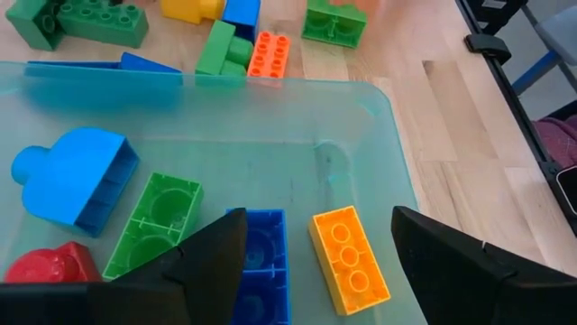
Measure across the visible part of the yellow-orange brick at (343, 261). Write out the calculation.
Physical span ≈ 3.6 cm
Endpoints: (321, 269), (372, 251)
Apparent span = √((372 - 321)² + (269 - 251)²) = 54 px
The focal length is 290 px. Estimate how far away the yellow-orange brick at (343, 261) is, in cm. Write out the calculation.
Distance = focal length × physical span / apparent span = 290 × 3.6 / 54 = 19.3 cm
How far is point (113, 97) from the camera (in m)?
0.196
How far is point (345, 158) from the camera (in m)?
0.253
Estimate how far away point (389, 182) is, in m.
0.199
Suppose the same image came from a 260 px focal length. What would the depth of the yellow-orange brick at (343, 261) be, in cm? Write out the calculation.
Distance = focal length × physical span / apparent span = 260 × 3.6 / 54 = 17.3 cm
